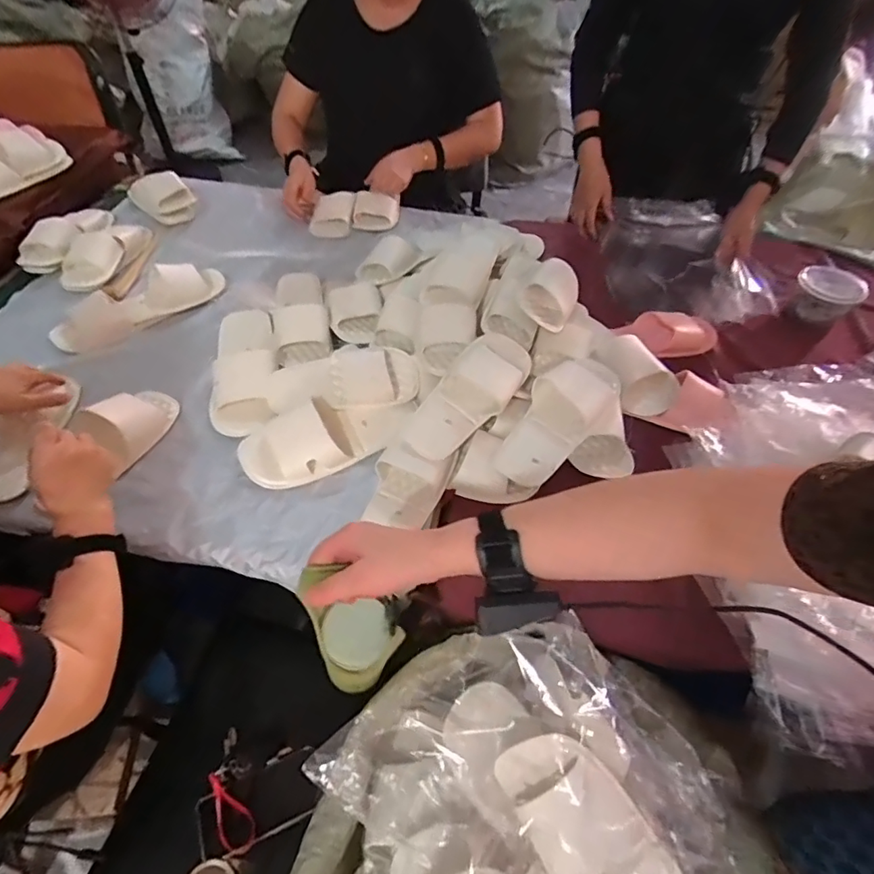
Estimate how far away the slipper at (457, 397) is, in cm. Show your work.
Opposite edges: (511, 340), (422, 457)
Actual size across the view: about 22.1 cm
Size in pixels = sqrt((511 - 422)^2 + (457 - 340)^2) = 147 px
Focal length: about 520 px
Depth = focal length * actual size / size in pixels = 520 * 22.1 / 147 = 78.2 cm
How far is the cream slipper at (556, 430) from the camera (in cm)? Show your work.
Opposite edges: (598, 363), (510, 481)
Actual size across the view: about 22.0 cm
Size in pixels = sqrt((598 - 510)^2 + (481 - 363)^2) = 147 px
Depth = focal length * actual size / size in pixels = 520 * 22.0 / 147 = 77.8 cm
